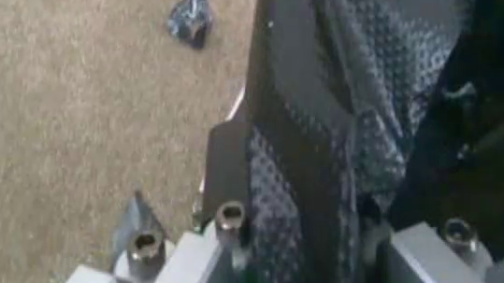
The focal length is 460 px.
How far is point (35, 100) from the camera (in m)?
0.38
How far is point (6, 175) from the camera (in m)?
0.35
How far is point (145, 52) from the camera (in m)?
0.42
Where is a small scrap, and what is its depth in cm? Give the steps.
Pixel: (191, 18)
Endpoints: (174, 7), (212, 25)
Size in the image = √((212 − 174)² + (25 − 7)²) = 42 px
Actual size ≈ 3.9 cm
Distance from the camera = focal length × actual size / size in the image = 460 × 3.9 / 42 = 42.7 cm
